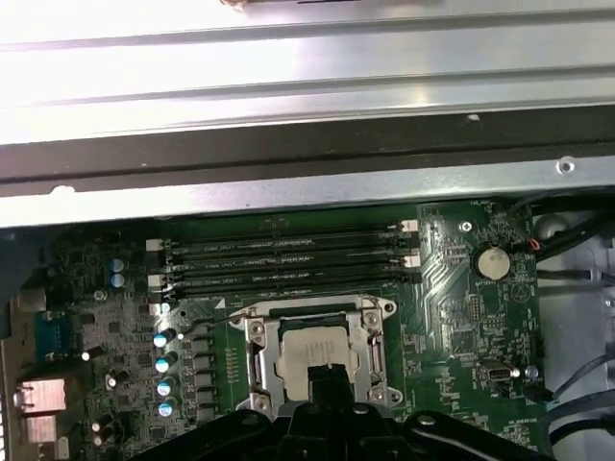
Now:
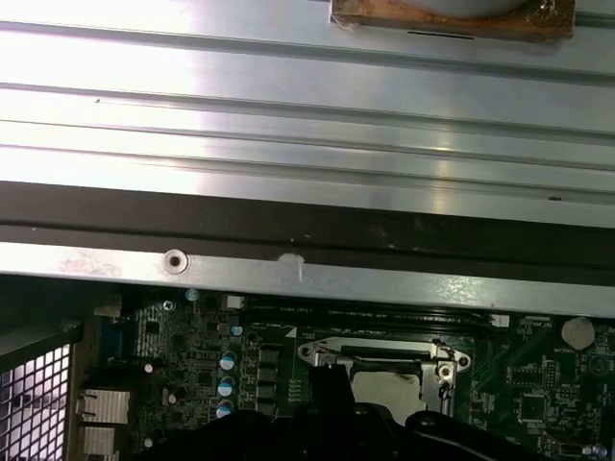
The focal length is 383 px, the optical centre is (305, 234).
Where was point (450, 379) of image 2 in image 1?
[377, 326]
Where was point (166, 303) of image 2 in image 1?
[97, 294]
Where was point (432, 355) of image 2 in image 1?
[358, 306]
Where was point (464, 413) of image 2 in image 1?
[398, 358]
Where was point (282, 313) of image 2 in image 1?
[208, 287]
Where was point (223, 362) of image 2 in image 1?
[156, 340]
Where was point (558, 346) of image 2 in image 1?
[479, 279]
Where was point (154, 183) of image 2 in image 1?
hidden
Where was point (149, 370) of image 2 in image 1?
[86, 358]
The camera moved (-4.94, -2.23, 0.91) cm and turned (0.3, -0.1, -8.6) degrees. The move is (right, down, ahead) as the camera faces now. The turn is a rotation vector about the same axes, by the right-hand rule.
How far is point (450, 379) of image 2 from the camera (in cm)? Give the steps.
Same point in image 1: (377, 326)
Lens distortion: small
Corrected for the turn = (377, 326) rotated by (-0.3, 0.1, 8.6) degrees = (363, 338)
Shift in x = 363 - 450 = -87 px
Pixels from centre = 363 - 305 = 58 px
Depth = (focal length * move right - pixels from centre * move ahead) / shift = (383 * (-4.94) - 58 * 0.91) / (-87) = (-1892.02 - 52.78) / (-87) = -1944.8 / (-87) = 22.4 cm
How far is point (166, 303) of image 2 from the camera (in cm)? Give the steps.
Same point in image 1: (97, 294)
Lens distortion: small
Corrected for the turn = (97, 294) rotated by (-0.3, 0.1, 8.6) degrees = (91, 264)
Shift in x = 91 - 166 = -75 px
Pixels from centre = 91 - 305 = -214 px
Depth = (focal length * move right - pixels from centre * move ahead) / shift = (383 * (-4.94) - (-214) * 0.91) / (-75) = (-1892.02 - (-194.74)) / (-75) = -1697.28 / (-75) = 22.6 cm
